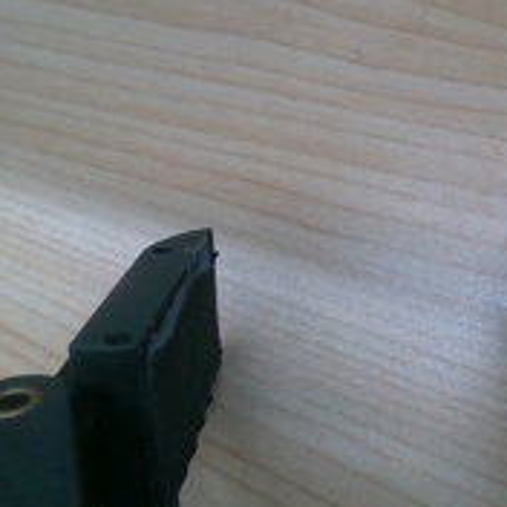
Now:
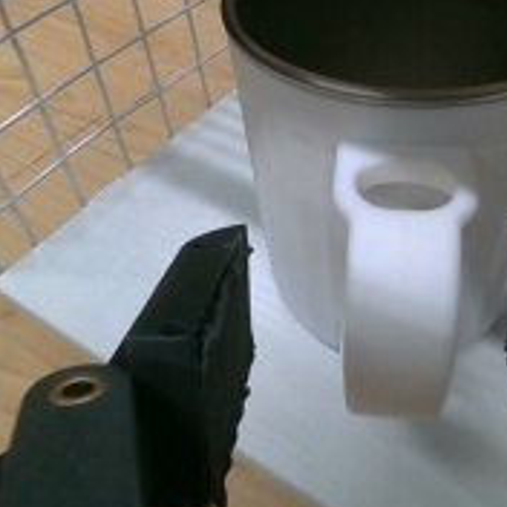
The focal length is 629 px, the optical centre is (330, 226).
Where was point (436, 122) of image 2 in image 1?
out of view
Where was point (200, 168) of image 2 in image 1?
out of view
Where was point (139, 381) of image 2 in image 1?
on the gripper
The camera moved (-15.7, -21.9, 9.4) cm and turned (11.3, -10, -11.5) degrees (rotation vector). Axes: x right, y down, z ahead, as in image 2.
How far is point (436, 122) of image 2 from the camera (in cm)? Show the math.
In image 1: out of view, so can't triangulate
Depth by eye: about 12.0 cm
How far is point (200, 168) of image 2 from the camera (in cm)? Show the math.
In image 1: out of view, so can't triangulate
Depth by eye: about 26.2 cm
